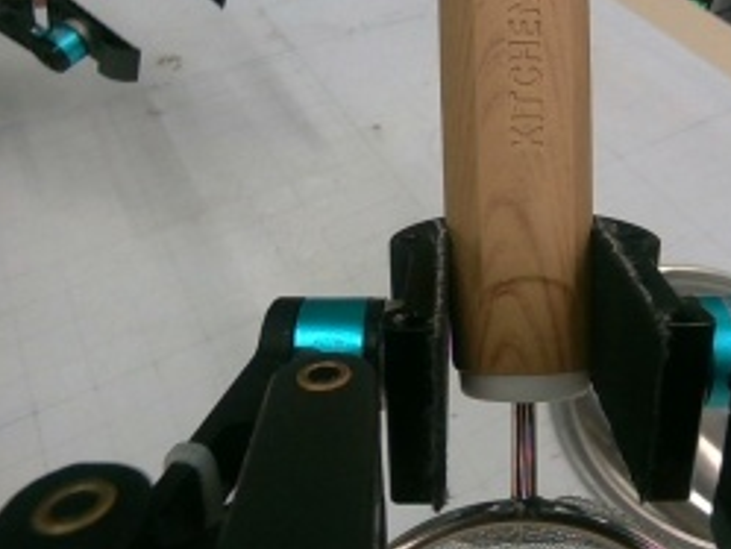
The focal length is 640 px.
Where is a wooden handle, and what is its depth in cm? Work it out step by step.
Location: (515, 13)
Opposite edges: (443, 150), (587, 147)
Span in pixels = sqrt((587 - 443)^2 + (150 - 147)^2) = 144 px
Real span: about 2.0 cm
Distance from the camera = focal length * real span / span in pixels = 640 * 2.0 / 144 = 8.9 cm
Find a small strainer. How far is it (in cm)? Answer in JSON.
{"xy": [526, 547], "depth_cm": 8.9}
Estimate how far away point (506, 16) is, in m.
0.088
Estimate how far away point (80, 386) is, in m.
0.271
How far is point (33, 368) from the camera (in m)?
0.275
